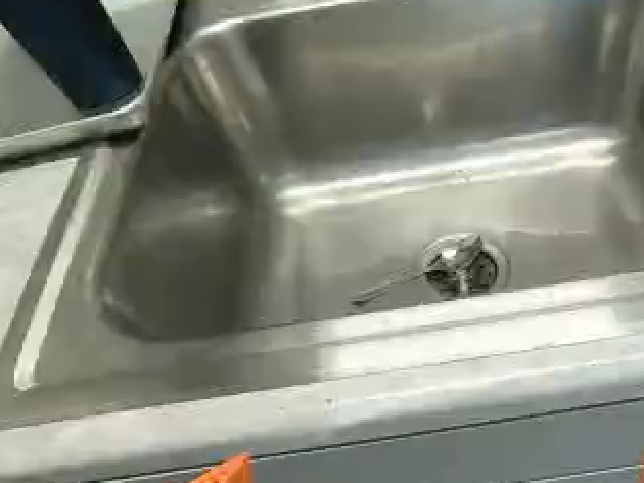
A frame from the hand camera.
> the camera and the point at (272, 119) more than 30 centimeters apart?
Yes
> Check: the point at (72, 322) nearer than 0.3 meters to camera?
No
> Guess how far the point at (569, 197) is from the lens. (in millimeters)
About 593 millimeters from the camera.
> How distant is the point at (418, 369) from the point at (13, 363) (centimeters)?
26.4 centimeters or so.
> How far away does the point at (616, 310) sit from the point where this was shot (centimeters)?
Approximately 25.3 centimeters.
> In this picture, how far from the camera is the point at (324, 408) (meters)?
Roughly 0.272 meters from the viewpoint.
